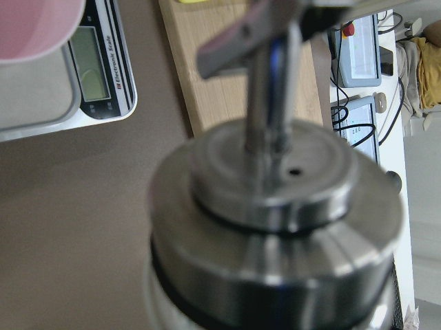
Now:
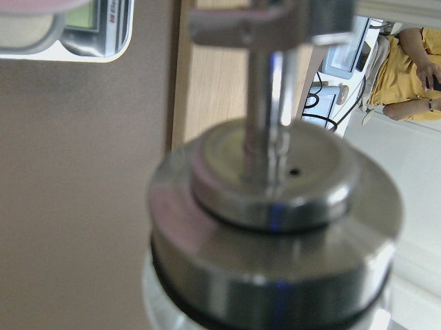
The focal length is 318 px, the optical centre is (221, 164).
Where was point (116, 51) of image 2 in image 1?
[129, 109]
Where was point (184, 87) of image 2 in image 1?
[198, 126]
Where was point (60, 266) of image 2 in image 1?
[133, 310]
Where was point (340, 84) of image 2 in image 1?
[374, 93]
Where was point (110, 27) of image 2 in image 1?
[119, 92]
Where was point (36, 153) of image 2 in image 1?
[89, 207]
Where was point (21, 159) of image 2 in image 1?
[79, 214]
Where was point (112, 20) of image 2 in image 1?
[119, 87]
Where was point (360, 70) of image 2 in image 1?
[390, 74]
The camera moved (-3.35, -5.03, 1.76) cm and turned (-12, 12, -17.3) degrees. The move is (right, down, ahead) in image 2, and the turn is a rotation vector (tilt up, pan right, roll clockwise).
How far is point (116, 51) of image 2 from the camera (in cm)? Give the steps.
Same point in image 1: (129, 109)
Lens distortion: small
With the camera's turn undone = (129, 109) rotated by (12, -12, 17.3) degrees = (77, -12)
Shift in y = -12 - 51 = -63 px
Pixels from centre = -12 - 164 = -176 px
Depth = (focal length × move down - pixels from centre × move ahead) / shift = (318 × (-5.03) - (-176) × 1.76) / (-63) = (-1599.54 - (-309.76)) / (-63) = -1289.78 / (-63) = 20.5 cm
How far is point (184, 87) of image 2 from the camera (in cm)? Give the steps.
Same point in image 1: (198, 126)
Lens distortion: small
With the camera's turn undone = (198, 126) rotated by (12, -12, 17.3) degrees = (151, 38)
Shift in y = 38 - 87 = -49 px
Pixels from centre = 38 - 164 = -126 px
Depth = (focal length × move down - pixels from centre × move ahead) / shift = (318 × (-5.03) - (-126) × 1.76) / (-49) = (-1599.54 - (-221.76)) / (-49) = -1377.78 / (-49) = 28.1 cm
